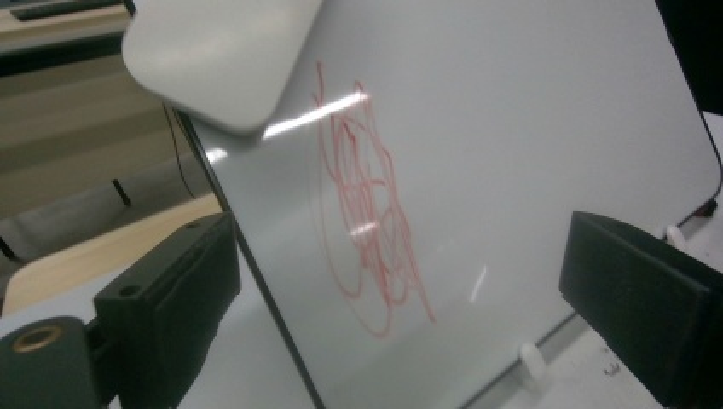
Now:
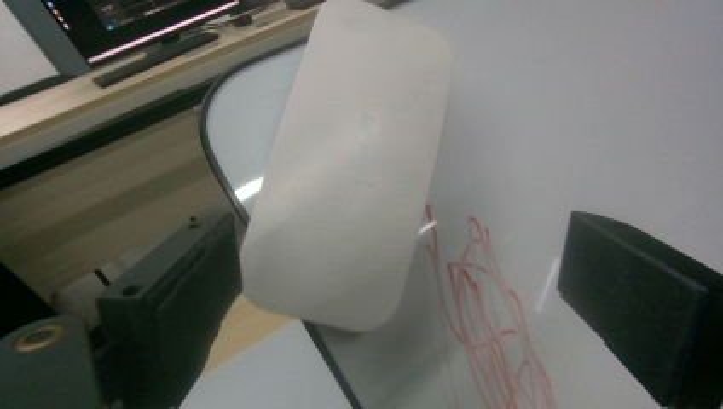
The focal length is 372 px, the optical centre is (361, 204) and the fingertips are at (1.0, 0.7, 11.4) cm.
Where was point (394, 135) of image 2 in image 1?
out of view
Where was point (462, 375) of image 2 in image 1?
[331, 208]
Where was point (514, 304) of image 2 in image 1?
[386, 161]
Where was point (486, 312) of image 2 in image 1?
[360, 161]
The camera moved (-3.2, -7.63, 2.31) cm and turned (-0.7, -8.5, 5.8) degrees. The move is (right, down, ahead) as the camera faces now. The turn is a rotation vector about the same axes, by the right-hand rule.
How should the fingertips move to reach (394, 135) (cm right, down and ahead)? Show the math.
Same point in image 1: out of view, so can't triangulate
Estimated depth ≈ 16.4 cm
Right of the camera = (x - centre x) * depth / focal length = (394 - 361) * 16.4 / 372 = 1.5 cm
Down from the camera = (y - centre y) * depth / focal length = (135 - 204) * 16.4 / 372 = -3.0 cm
Offset = (right, down, depth) - fingertips = (1.5, -3.0, 16.4) - (1.0, 0.7, 11.4) = (0.5, -3.7, 5.0) cm
Between the fingers? no
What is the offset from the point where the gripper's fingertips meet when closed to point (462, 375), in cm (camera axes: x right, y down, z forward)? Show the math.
Same point in image 1: (331, 208)
Lens distortion: small
Without the rotation = (331, 208) rotated by (0.7, 8.5, -5.8) degrees = (387, 204)
Shift in y = 204 - 375 = -171 px
Pixels from centre = 204 - 204 = 0 px
Depth = (focal length * move down - pixels from centre * move ahead) / shift = (372 * (-7.63) - 0 * 2.31) / (-171) = (-2838.36 - 0) / (-171) = -2838.36 / (-171) = 16.6 cm
Right of the camera = (x - centre x) * depth / focal length = (462 - 361) * 16.6 / 372 = 4.5 cm
Down from the camera = (y - centre y) * depth / focal length = (375 - 204) * 16.6 / 372 = 7.6 cm
Offset = (right, down, depth) - fingertips = (4.5, 7.6, 16.6) - (1.0, 0.7, 11.4) = (3.5, 6.9, 5.2) cm
Between the fingers? no
